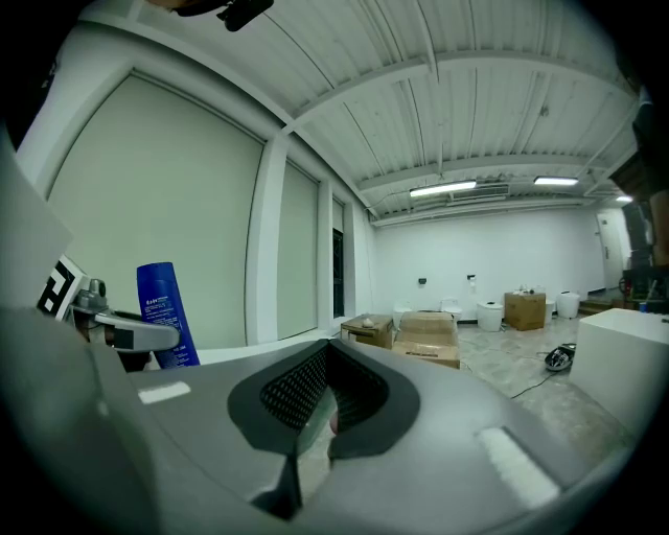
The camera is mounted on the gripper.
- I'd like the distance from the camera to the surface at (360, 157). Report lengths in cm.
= 207.1
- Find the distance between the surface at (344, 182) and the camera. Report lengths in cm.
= 256.8
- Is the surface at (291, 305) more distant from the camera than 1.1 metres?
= yes
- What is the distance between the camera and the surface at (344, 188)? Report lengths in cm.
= 256.3
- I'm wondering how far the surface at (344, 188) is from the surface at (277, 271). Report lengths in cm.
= 188.3
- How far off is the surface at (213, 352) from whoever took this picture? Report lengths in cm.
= 72.6
